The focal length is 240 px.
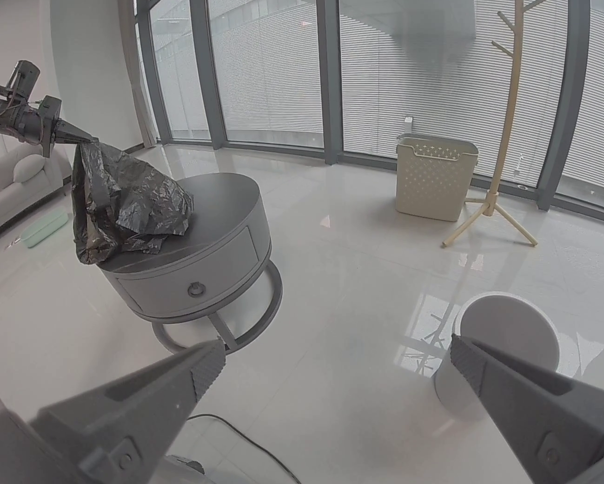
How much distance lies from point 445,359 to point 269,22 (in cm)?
234.8

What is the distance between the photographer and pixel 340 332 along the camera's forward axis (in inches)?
26.62

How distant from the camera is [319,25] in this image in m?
1.183

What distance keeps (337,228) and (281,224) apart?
0.907 ft

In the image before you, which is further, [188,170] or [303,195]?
[188,170]

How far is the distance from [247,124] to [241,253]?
6.835 ft

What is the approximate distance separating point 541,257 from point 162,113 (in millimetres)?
4247

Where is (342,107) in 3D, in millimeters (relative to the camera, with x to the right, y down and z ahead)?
(276, -976, 1578)

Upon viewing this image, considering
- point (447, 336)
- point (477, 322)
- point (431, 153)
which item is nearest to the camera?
point (477, 322)

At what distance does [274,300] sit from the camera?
0.791 meters

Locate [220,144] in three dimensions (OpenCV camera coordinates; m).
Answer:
(-0.928, -1.052, 2.513)

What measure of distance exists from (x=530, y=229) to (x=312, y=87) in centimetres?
171.4

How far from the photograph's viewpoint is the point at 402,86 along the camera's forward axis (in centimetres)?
125.0

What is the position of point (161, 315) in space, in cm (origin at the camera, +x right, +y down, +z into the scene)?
(-33.1, 17.2, 52.3)

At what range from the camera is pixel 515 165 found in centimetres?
107.4

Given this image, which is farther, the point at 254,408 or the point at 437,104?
the point at 437,104

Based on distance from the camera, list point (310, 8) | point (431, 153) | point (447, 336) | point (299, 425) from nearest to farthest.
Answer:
point (299, 425) → point (447, 336) → point (431, 153) → point (310, 8)

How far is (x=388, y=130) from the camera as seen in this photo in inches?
58.22

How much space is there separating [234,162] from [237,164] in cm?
8.0

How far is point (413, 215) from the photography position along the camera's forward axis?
1090mm

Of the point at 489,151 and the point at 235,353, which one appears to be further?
the point at 489,151

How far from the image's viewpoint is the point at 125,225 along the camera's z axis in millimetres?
423

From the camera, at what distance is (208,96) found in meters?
2.201
